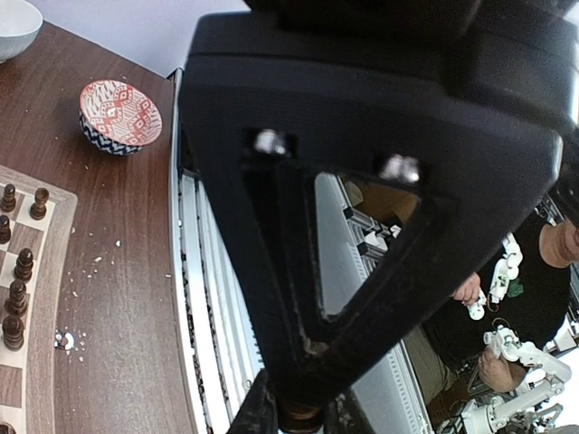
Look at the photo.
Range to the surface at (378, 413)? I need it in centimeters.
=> 46.6cm
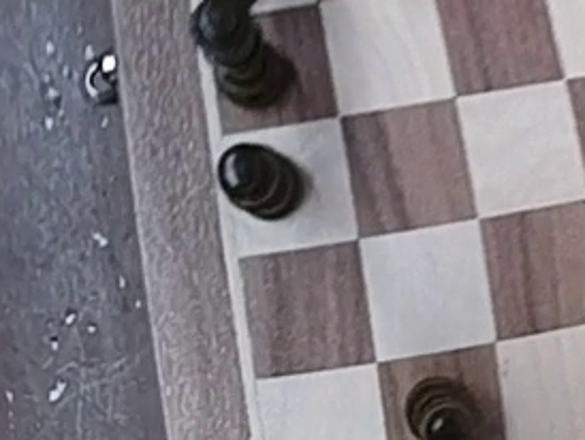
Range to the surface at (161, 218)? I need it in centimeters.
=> 18.1cm
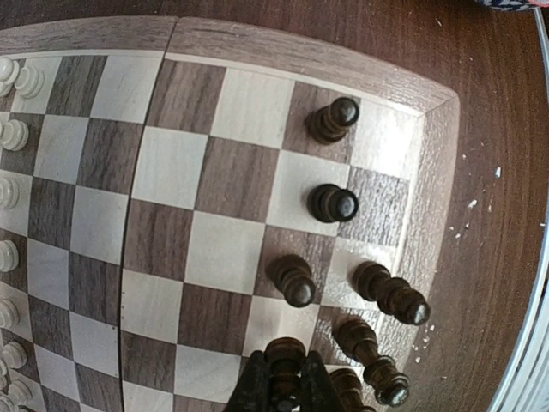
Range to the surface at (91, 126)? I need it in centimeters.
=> 10.5cm
